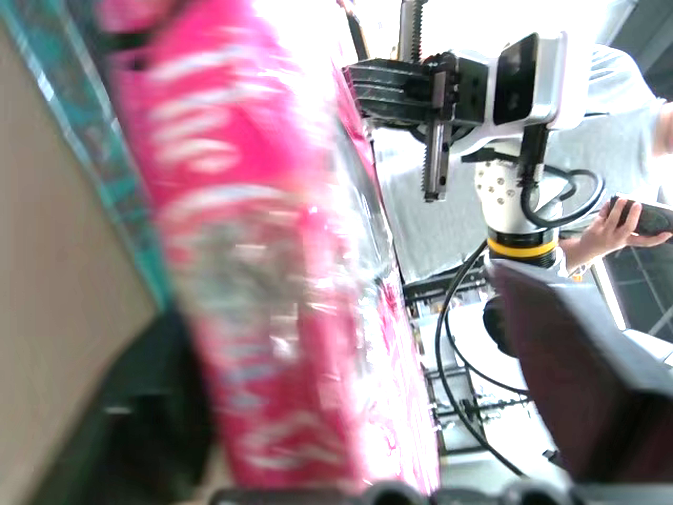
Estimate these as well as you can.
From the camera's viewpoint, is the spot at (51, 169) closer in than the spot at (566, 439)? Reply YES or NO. NO.
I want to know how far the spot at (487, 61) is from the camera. The camera is 24.8 cm from the spot at (487, 61).
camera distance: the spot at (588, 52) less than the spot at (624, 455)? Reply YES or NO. NO.
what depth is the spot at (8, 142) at Somewhere near 9.9 cm.
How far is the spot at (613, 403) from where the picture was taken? 6.2 cm or so.
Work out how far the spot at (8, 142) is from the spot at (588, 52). Estimated: 27.2 cm.
